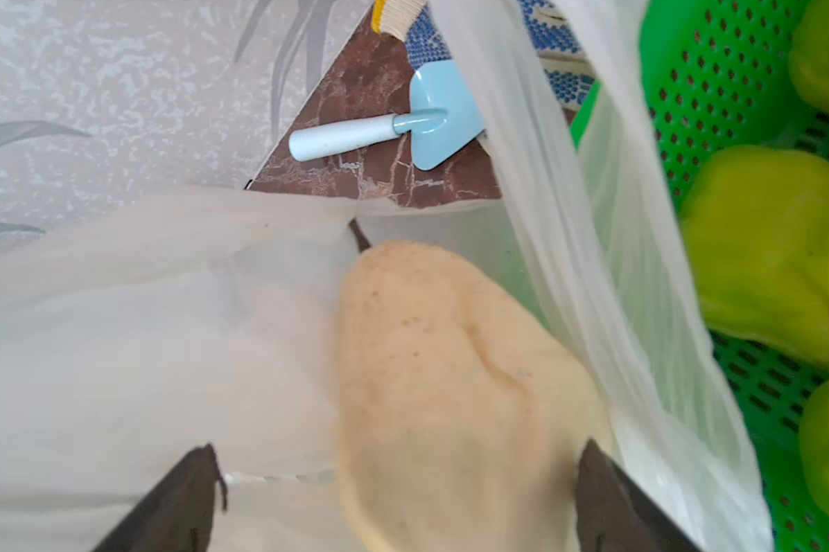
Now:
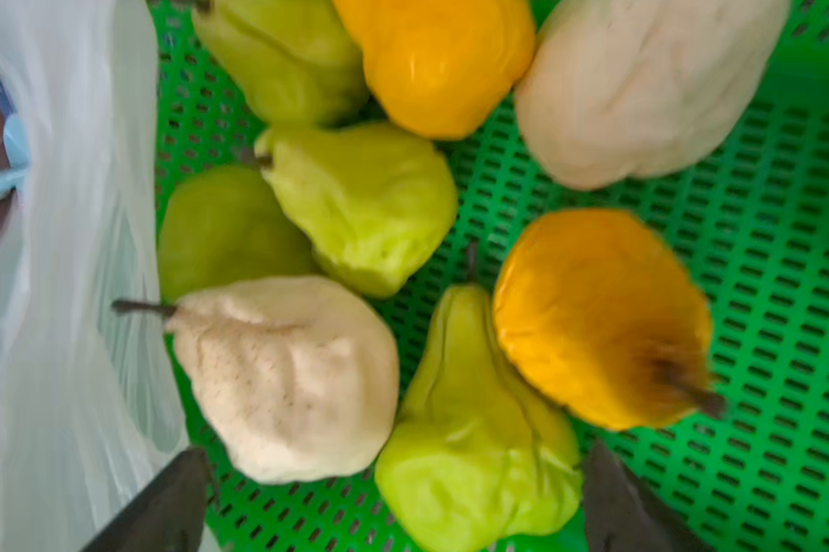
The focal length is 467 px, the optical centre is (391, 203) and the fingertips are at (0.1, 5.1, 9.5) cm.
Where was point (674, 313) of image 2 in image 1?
out of view
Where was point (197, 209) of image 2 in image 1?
[782, 191]
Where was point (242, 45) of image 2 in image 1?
out of view
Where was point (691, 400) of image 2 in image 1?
out of view
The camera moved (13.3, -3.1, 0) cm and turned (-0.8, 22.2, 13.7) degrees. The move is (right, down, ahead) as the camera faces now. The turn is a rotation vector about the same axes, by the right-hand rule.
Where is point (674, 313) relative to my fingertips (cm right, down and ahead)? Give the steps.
Same point in image 1: out of view, so can't triangulate
Depth ≈ 13.9 cm
Right of the camera ≈ 8.5 cm
Down from the camera ≈ 3.0 cm
From the fingertips = (right, down, depth) − fingertips = (8.5, 3.0, 13.9) − (0.1, 5.1, 9.5) = (8.4, -2.1, 4.4) cm
Between the fingers? no
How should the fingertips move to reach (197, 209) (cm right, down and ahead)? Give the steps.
Same point in image 1: (782, 191)
Lens distortion: small
Corrected for the turn = (782, 191) rotated by (0.8, -22.2, -13.7) degrees = (531, 132)
Shift in x = 531 − 197 = 334 px
Pixels from centre = 531 − 391 = 140 px
Depth = (focal length × move right − pixels from centre × move ahead) ÷ shift = (467 × 13.3 − 140 × 0) ÷ 334 = (6211.1 − 0) ÷ 334 = 6211.1 ÷ 334 = 18.6 cm
Right of the camera = (x − centre x) × depth ÷ focal length = (197 − 391) × 18.6 ÷ 467 = -7.7 cm
Down from the camera = (y − centre y) × depth ÷ focal length = (209 − 203) × 18.6 ÷ 467 = 0.2 cm
From the fingertips = (right, down, depth) − fingertips = (-7.7, 0.2, 18.6) − (0.1, 5.1, 9.5) = (-7.8, -4.9, 9.1) cm
Between the fingers? no
